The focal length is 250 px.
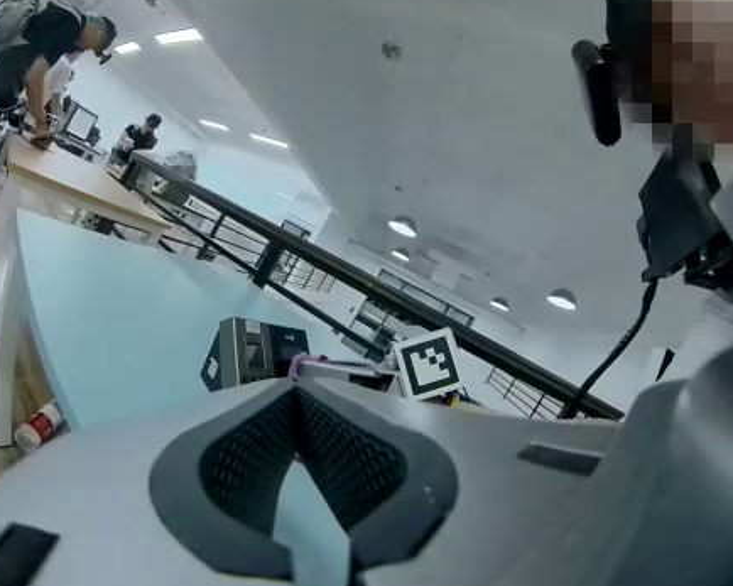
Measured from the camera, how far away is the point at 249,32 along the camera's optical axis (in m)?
1.371

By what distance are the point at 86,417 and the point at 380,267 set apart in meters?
7.421

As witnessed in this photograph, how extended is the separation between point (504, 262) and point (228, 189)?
667.0 cm

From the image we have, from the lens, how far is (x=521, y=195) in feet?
12.234

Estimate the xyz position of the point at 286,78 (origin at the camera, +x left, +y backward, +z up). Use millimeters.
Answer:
(781, -2131, 2394)

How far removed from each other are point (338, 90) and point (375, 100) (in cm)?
53.1

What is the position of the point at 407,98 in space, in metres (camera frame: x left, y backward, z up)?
(-0.663, -2.772, 2.442)

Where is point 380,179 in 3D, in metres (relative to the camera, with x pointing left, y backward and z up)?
(-0.346, -4.709, 2.172)

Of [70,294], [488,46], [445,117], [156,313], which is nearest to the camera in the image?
[70,294]

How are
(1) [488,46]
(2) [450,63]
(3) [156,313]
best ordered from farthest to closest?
(2) [450,63]
(1) [488,46]
(3) [156,313]

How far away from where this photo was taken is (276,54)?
1789 mm

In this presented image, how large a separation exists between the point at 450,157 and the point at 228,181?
495.1 centimetres

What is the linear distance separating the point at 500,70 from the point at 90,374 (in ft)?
11.590

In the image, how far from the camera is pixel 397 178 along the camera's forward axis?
448.7 cm

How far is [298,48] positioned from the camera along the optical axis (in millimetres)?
1895

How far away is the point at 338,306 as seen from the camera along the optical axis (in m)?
7.019

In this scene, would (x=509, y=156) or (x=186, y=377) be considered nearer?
(x=186, y=377)

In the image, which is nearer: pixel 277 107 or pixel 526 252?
pixel 277 107

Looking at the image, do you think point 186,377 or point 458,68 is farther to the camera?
point 458,68

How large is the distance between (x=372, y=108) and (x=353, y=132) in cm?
54.8

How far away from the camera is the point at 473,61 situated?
2.074 metres

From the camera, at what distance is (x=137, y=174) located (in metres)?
1.241

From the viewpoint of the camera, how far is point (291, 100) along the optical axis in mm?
2455
